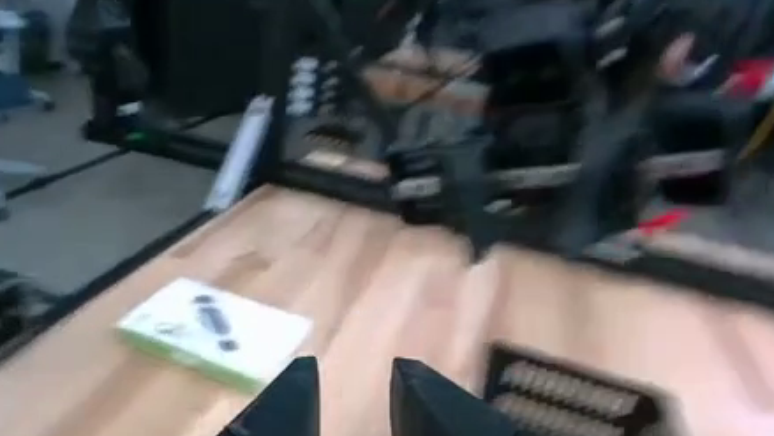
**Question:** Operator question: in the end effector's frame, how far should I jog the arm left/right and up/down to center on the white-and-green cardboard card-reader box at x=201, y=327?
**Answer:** Shift 0.091 m to the left and 0.117 m down.

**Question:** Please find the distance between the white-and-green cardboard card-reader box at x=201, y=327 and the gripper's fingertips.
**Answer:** Around 0.320 m, I'd say.

